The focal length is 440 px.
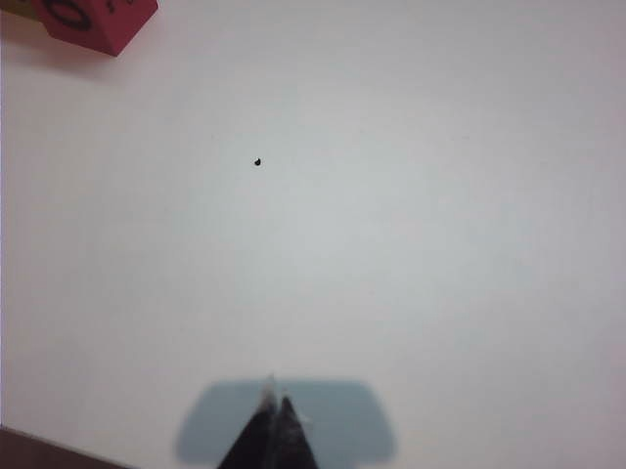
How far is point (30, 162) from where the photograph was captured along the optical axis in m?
0.240

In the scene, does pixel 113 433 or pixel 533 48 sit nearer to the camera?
pixel 113 433

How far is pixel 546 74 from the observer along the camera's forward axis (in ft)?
0.916

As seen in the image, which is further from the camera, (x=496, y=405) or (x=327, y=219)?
(x=327, y=219)

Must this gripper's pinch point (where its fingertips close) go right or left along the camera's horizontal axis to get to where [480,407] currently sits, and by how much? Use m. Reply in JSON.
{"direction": "right", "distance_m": 0.077}

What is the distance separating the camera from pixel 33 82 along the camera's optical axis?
0.268 m

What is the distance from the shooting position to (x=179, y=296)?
0.680 feet

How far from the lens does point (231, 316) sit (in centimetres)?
20.3

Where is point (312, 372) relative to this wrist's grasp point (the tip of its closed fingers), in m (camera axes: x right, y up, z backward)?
(0.006, -0.023, -0.097)

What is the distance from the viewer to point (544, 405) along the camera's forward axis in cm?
18.8

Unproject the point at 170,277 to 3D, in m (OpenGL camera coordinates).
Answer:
(-0.070, -0.021, -0.212)

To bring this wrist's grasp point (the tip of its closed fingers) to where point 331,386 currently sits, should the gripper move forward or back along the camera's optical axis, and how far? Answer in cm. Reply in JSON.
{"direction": "forward", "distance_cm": 9.4}

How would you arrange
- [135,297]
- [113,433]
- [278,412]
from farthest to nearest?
1. [135,297]
2. [113,433]
3. [278,412]

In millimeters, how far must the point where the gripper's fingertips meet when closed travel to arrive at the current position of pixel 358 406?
101

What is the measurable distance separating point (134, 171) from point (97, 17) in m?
0.097

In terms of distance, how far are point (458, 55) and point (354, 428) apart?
232 mm

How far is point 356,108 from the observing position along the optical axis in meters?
0.263

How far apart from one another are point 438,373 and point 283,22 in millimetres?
238

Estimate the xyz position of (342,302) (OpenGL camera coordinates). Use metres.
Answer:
(0.011, -0.032, -0.208)

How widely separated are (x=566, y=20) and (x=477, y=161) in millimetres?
145

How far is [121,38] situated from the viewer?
27.9cm

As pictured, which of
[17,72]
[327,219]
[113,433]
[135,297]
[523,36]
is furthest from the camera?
[523,36]

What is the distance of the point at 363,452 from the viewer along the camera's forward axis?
17.8cm

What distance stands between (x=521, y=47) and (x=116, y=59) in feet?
0.846

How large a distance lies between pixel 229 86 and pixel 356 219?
0.117m

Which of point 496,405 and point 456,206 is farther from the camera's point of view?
point 456,206

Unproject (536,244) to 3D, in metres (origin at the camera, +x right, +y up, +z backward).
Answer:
(0.109, -0.006, -0.224)
